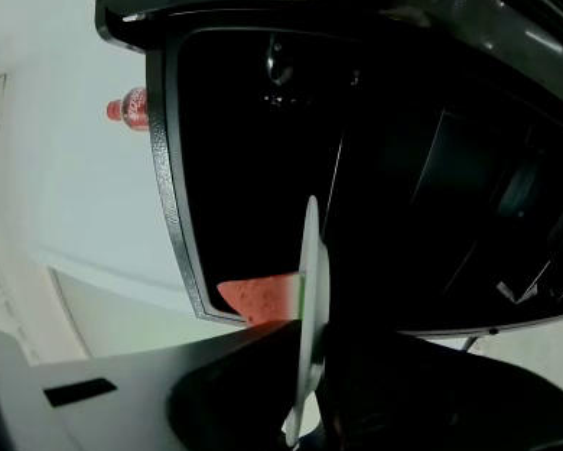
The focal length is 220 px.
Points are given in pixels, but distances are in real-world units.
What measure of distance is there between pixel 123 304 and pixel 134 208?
1.854ft

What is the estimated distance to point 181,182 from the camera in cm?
20.6

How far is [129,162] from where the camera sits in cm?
59.2

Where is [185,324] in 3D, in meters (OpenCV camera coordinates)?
(-0.420, 0.423, 0.883)

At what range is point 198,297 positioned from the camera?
303mm

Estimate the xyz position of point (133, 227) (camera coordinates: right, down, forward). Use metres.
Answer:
(-0.514, 0.011, 0.701)

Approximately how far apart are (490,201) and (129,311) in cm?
144.8

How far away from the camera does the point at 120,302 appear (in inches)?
36.24

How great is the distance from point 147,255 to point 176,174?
687mm

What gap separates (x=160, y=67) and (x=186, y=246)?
184 millimetres

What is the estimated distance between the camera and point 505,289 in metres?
0.31

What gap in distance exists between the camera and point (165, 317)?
889 mm

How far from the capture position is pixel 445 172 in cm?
41.3

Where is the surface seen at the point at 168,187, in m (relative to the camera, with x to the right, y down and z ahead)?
(-0.115, -0.037, 0.211)

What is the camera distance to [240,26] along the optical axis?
12.4 cm

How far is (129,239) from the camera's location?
73.2cm

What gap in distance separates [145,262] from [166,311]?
9.88 inches
